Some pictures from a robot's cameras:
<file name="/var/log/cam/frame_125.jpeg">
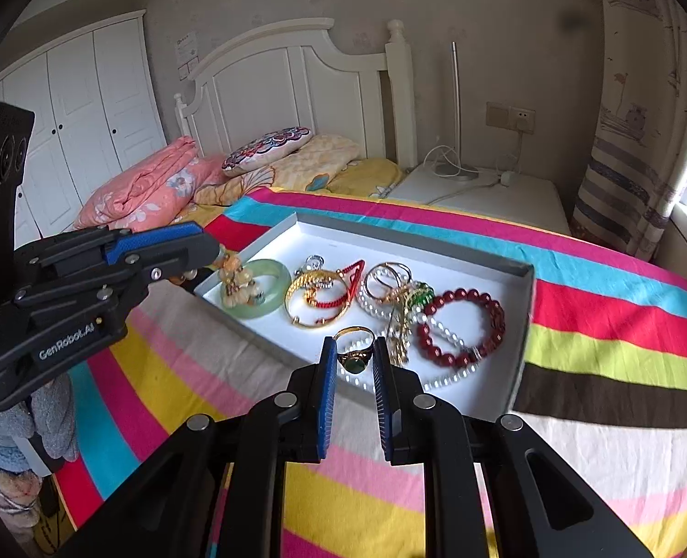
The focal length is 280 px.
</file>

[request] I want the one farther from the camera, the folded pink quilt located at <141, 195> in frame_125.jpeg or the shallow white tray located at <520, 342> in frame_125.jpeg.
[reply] the folded pink quilt
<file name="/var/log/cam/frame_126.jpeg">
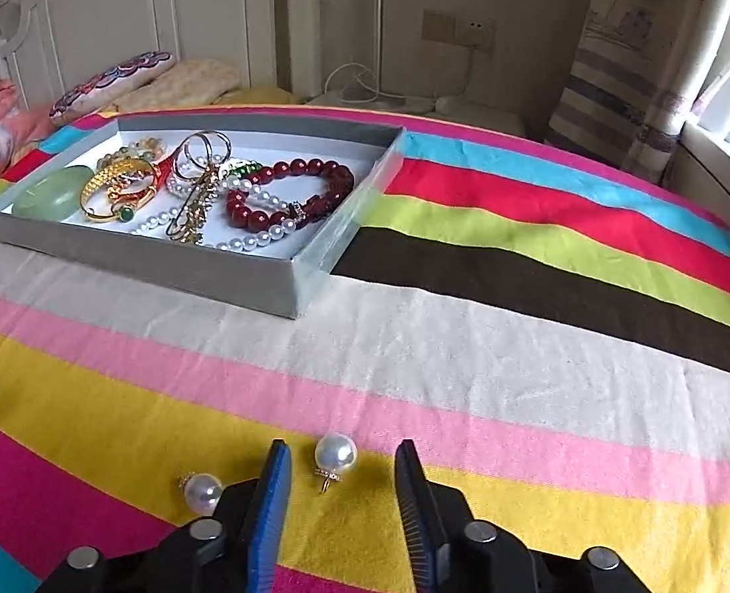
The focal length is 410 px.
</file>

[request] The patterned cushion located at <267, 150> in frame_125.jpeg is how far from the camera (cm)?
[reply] 89.1cm
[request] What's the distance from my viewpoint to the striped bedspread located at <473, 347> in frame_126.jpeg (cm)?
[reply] 16.7cm
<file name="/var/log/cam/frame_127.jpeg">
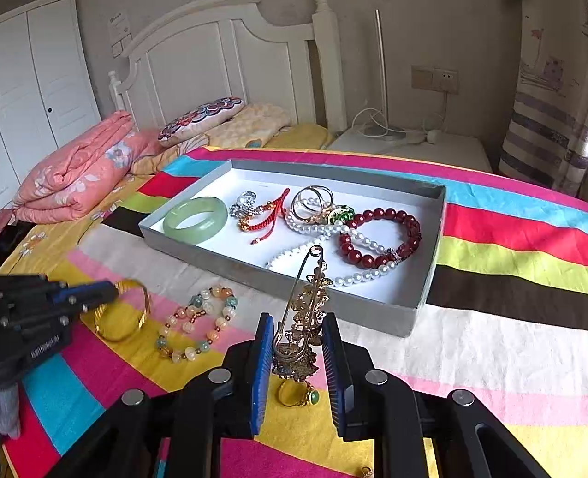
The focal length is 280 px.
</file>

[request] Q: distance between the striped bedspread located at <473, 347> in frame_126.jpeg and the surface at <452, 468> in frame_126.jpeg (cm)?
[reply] 5.6cm
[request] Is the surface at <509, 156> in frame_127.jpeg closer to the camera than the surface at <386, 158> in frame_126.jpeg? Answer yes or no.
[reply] no
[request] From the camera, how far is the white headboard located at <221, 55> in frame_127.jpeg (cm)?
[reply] 106.5cm
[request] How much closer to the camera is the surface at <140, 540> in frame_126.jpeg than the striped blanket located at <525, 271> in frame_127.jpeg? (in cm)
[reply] 9.0cm
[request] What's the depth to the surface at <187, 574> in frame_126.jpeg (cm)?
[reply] 5.5cm
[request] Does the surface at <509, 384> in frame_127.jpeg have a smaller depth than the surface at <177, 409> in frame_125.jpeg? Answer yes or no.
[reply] yes
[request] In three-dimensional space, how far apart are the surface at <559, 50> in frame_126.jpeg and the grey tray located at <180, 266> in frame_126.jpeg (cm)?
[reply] 104.8cm
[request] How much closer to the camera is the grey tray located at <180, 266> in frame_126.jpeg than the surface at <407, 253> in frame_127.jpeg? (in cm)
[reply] 4.8cm
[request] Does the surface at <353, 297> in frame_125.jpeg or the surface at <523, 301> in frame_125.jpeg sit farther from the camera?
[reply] the surface at <353, 297> in frame_125.jpeg
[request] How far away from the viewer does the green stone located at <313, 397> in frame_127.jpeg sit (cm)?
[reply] 14.5cm
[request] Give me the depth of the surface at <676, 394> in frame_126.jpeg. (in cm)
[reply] 15.1cm
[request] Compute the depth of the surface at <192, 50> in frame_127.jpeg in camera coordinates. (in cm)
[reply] 109.7cm
